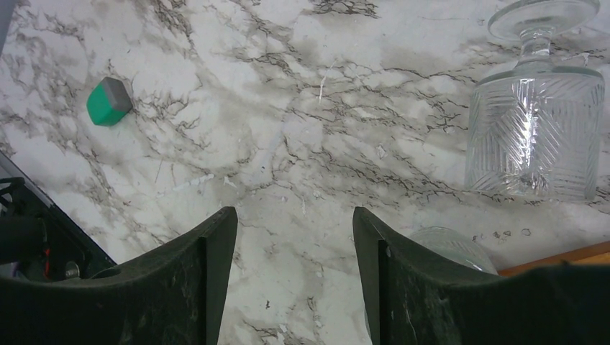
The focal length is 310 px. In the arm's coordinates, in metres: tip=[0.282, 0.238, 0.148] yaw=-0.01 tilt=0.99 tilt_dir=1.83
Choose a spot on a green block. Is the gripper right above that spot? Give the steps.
Green block: at (108, 102)
Spot straight below the gripper: (360, 204)
Error right in the image ≈ -0.289 m
Error up in the image ≈ 0.119 m
Image right, in the arm's axes = (cos(yaw), sin(yaw)) = (cos(-0.01), sin(-0.01)) = (1.000, -0.010)
Image up, in the arm's axes = (-sin(yaw), cos(yaw)) = (0.010, 1.000)
Move = error right × image right + error up × image up = -0.289 × (1.000, -0.010) + 0.119 × (0.010, 1.000) = (-0.288, 0.122) m
Goal = tip + move = (0.282, 0.238) + (-0.288, 0.122) = (-0.006, 0.360) m
Length of the move = √((-0.288)² + 0.122²) = 0.313 m
Lined up (within 0.02 m)? 0.313 ≥ 0.02, so no
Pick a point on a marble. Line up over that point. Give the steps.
Marble: at (295, 122)
Spot straight below the gripper: (360, 204)
Error right in the image ≈ -0.060 m
Error up in the image ≈ 0.077 m
Image right, in the arm's axes = (cos(yaw), sin(yaw)) = (cos(-0.01), sin(-0.01)) = (1.000, -0.010)
Image up, in the arm's axes = (-sin(yaw), cos(yaw)) = (0.010, 1.000)
Move = error right × image right + error up × image up = -0.060 × (1.000, -0.010) + 0.077 × (0.010, 1.000) = (-0.059, 0.078) m
Goal = tip + move = (0.282, 0.238) + (-0.059, 0.078) = (0.223, 0.316) m
Length of the move = √((-0.059)² + 0.078²) = 0.098 m
Lined up to begin with (within 0.02 m)? 0.098 ≥ 0.02, so no
